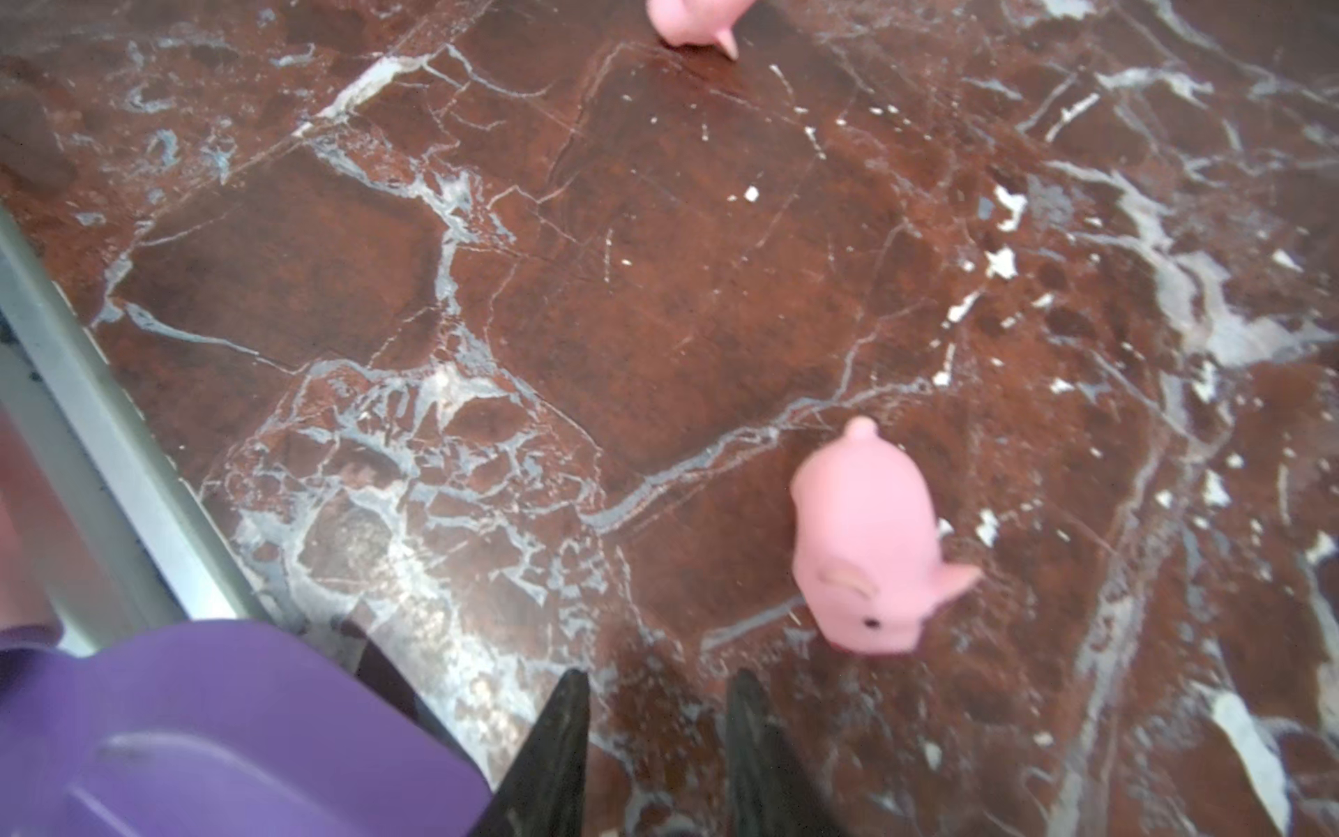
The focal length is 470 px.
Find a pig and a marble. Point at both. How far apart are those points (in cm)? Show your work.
Pig: pixel (876, 579), depth ≈ 10.1 cm
Marble: pixel (490, 277), depth ≈ 14.8 cm
Offset in the image plane ≈ 12.3 cm
Depth offset = 14.8 - 10.1 = 4.7 cm
Total distance = √(offset in the image plane² + depth offset²) = √(12.3² + 4.7²) = 13.2 cm
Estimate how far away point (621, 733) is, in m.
0.112
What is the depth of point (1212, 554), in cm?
12.7
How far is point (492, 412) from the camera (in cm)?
13.5
